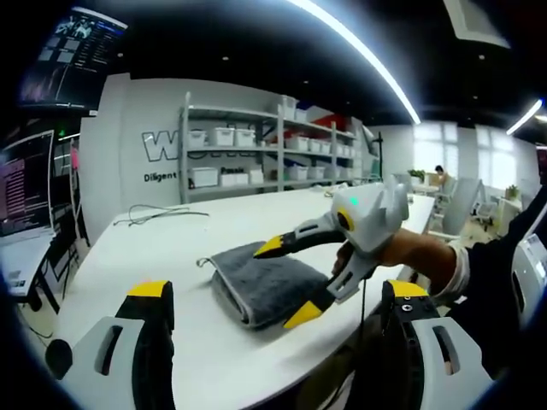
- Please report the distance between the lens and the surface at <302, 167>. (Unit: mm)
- About 3382 millimeters.
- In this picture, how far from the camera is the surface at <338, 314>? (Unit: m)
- About 0.247 meters.
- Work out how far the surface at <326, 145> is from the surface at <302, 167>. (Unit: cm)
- About 81.1 centimeters.
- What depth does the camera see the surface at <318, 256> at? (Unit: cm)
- About 45.5 centimeters.
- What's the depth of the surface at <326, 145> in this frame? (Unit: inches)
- About 141.7 inches.
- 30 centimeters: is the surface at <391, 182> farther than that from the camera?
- No.
